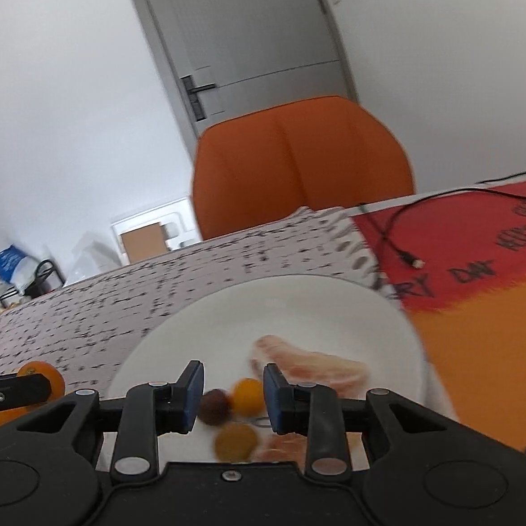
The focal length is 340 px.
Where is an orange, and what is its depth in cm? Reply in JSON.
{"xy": [248, 395], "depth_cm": 19.0}
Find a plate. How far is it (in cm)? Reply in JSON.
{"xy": [333, 315], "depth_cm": 22.6}
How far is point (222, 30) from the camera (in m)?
1.15
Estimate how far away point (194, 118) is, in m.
1.37
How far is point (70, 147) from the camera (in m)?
1.45
